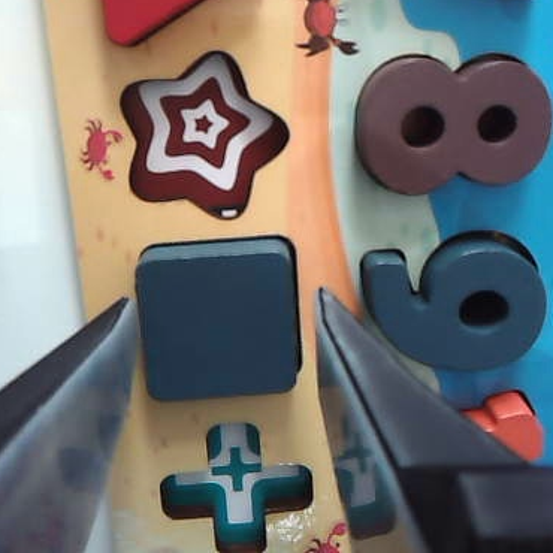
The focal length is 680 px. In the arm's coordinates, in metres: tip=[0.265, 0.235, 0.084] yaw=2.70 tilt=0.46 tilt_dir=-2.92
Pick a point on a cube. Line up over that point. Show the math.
Cube: pixel (218, 317)
Going straight down, the gripper lands at: (223, 313)
Offset right in the image ~ -0.001 m
Offset up in the image ~ -0.002 m
Image right, in the arm's axes = (cos(yaw), sin(yaw)) = (cos(2.70), sin(2.70)) = (-0.904, 0.427)
Image up, in the arm's axes = (-sin(yaw), cos(yaw)) = (-0.427, -0.904)
Move = offset right * image right + offset up * image up = -0.001 * (-0.904, 0.427) + (-0.002) * (-0.427, -0.904) = (0.002, 0.001) m
Target = tip + move = (0.265, 0.235) + (0.002, 0.001) = (0.267, 0.236) m
Length of the move = sqrt(0.002**2 + 0.001**2) = 0.002 m
Lined up before moving (within 0.02 m)? 0.002 < 0.02, so yes
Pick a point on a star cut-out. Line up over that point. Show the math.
Star cut-out: pixel (204, 126)
Going straight down, the gripper lands at: (223, 313)
Offset right in the image ~ -0.002 m
Offset up in the image ~ 0.037 m
Image right, in the arm's axes = (cos(yaw), sin(yaw)) = (cos(2.70), sin(2.70)) = (-0.904, 0.427)
Image up, in the arm's axes = (-sin(yaw), cos(yaw)) = (-0.427, -0.904)
Move = offset right * image right + offset up * image up = -0.002 * (-0.904, 0.427) + 0.037 * (-0.427, -0.904) = (-0.014, -0.034) m
Target = tip + move = (0.265, 0.235) + (-0.014, -0.034) = (0.251, 0.201) m
Length of the move = sqrt((-0.014)**2 + (-0.034)**2) = 0.037 m
Lined up before moving (within 0.02 m)? 0.037 >= 0.02, so no
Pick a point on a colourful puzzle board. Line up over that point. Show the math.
Colourful puzzle board: pixel (69, 17)
Going straight down, the gripper lands at: (223, 313)
Offset right in the image ~ -0.030 m
Offset up in the image ~ 0.056 m
Image right, in the arm's axes = (cos(yaw), sin(yaw)) = (cos(2.70), sin(2.70)) = (-0.904, 0.427)
Image up, in the arm's axes = (-sin(yaw), cos(yaw)) = (-0.427, -0.904)
Move = offset right * image right + offset up * image up = -0.030 * (-0.904, 0.427) + 0.056 * (-0.427, -0.904) = (0.003, -0.063) m
Target = tip + move = (0.265, 0.235) + (0.003, -0.063) = (0.268, 0.172) m
Length of the move = sqrt(0.003**2 + (-0.063)**2) = 0.063 m
Lined up before moving (within 0.02 m)? 0.063 >= 0.02, so no
